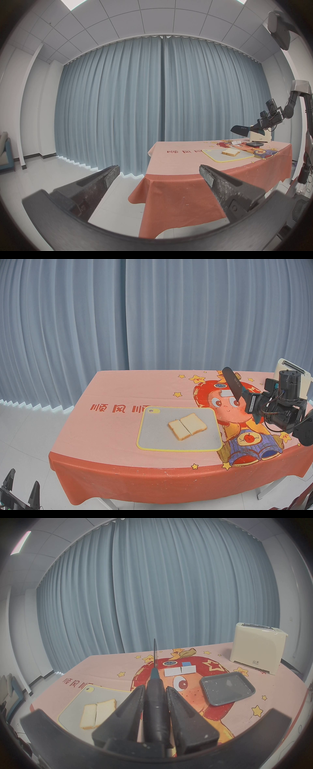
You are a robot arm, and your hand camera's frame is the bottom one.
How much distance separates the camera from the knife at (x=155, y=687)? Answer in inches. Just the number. 3.1
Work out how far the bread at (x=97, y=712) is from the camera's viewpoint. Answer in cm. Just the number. 15.5
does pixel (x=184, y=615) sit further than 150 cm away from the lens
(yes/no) No
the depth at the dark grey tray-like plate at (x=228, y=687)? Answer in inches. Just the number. 7.4
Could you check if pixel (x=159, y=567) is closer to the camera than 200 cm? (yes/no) Yes
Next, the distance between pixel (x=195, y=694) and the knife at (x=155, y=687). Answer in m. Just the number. 0.194
